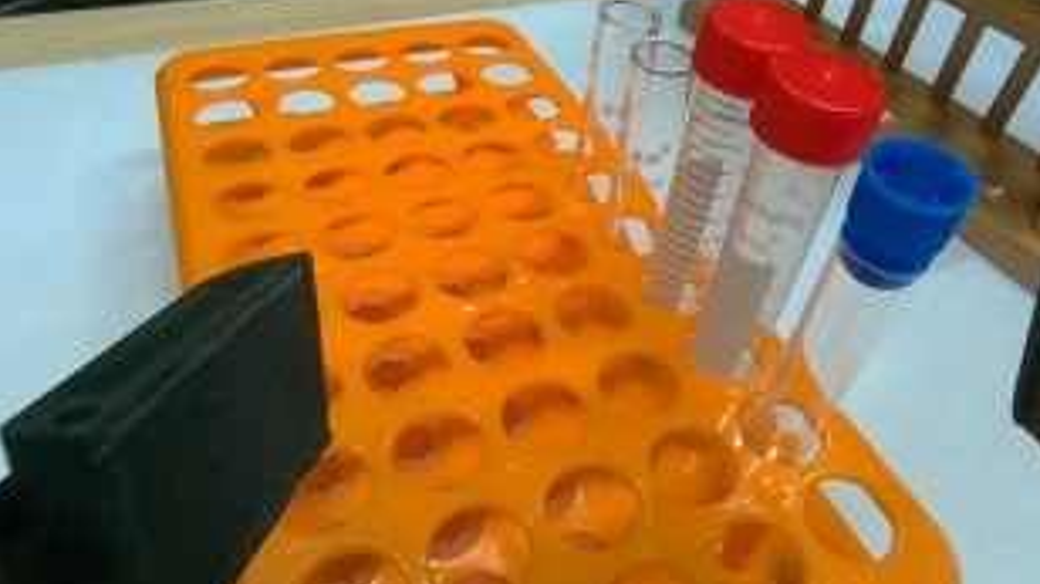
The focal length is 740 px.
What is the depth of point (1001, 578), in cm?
19.0
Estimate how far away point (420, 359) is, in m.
0.163
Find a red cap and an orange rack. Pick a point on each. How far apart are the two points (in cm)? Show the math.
Red cap: pixel (822, 99), depth ≈ 11.6 cm
Orange rack: pixel (538, 514), depth ≈ 13.5 cm
Offset across the image ≈ 8.6 cm
Depth offset = 13.5 − 11.6 = 1.9 cm
Distance = √(offset across the image² + depth offset²) = √(8.6² + 1.9²) = 8.8 cm
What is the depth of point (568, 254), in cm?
19.6
